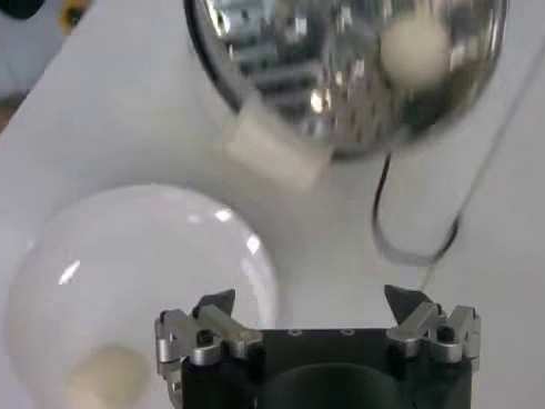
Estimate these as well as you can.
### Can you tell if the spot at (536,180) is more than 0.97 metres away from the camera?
No.

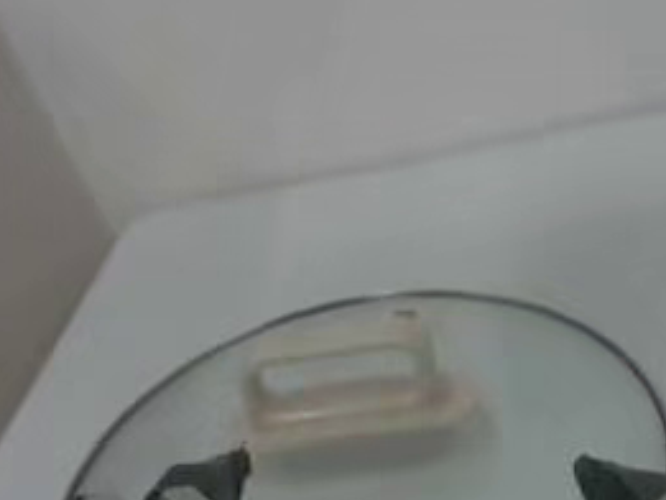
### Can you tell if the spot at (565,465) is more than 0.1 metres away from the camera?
Yes.

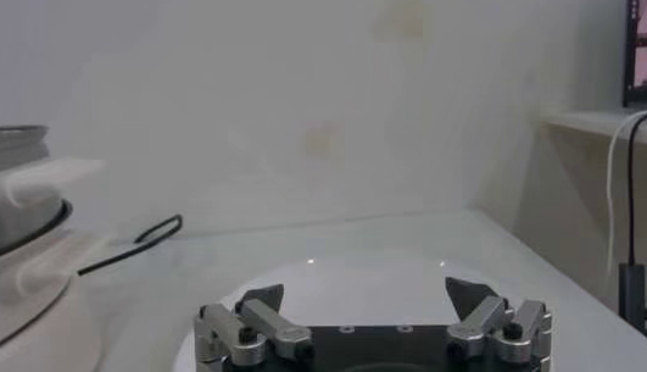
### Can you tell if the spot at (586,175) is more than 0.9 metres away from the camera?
No.

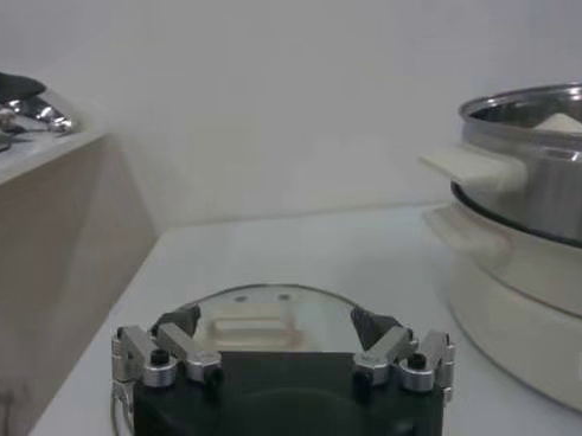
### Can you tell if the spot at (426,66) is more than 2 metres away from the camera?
No.

